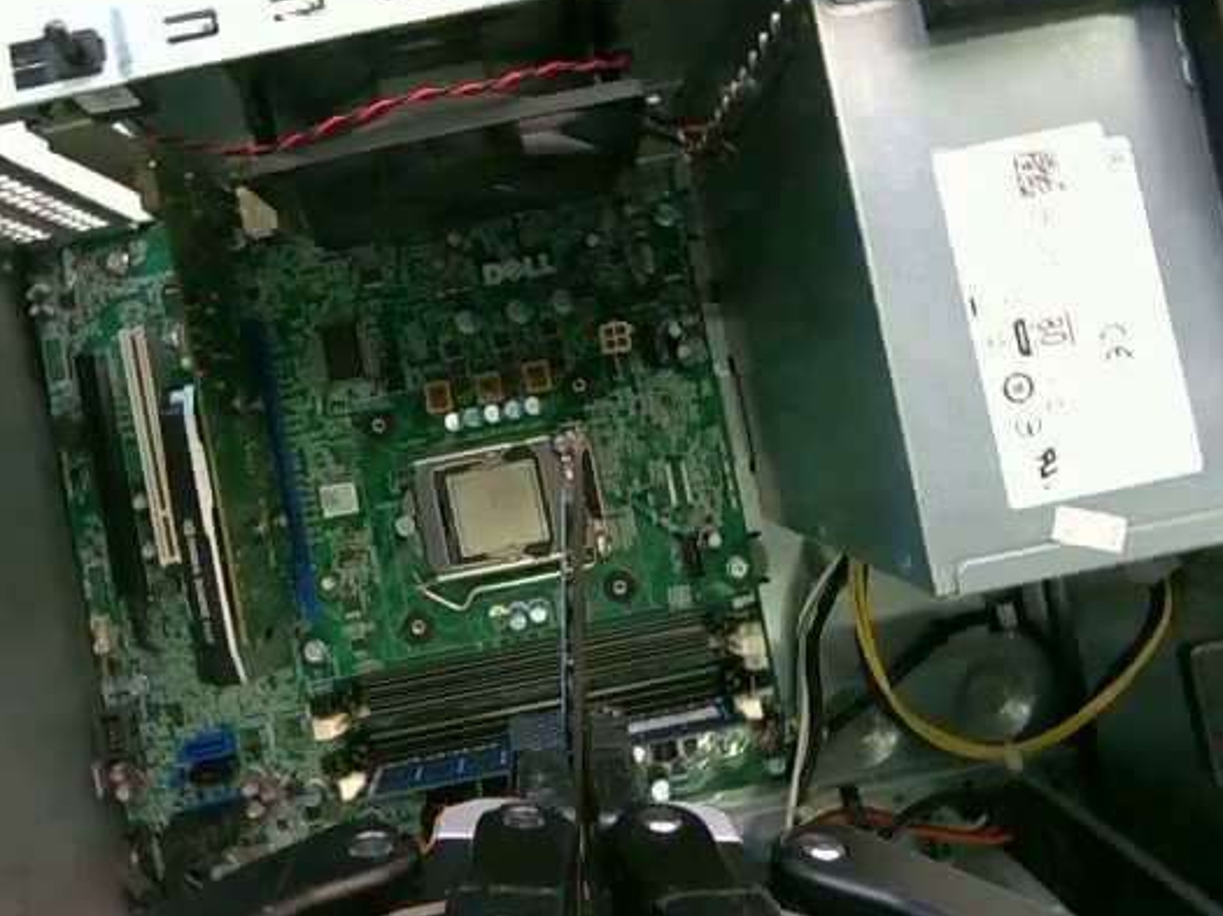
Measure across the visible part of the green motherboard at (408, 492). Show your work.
Physical size ~ 24.4 cm
Edge pixels: (75, 541), (732, 446)
Size in pixels = sqrt((732 - 75)**2 + (541 - 446)**2) = 664 px
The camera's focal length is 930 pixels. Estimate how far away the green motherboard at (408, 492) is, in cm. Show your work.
Depth = focal length * physical size / size in pixels = 930 * 24.4 / 664 = 34.2 cm
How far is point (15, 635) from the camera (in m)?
0.30
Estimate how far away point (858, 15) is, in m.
0.20
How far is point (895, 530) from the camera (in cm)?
21.2
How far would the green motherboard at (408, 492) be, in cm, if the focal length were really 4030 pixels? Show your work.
Depth = focal length * physical size / size in pixels = 4030 * 24.4 / 664 = 148.1 cm
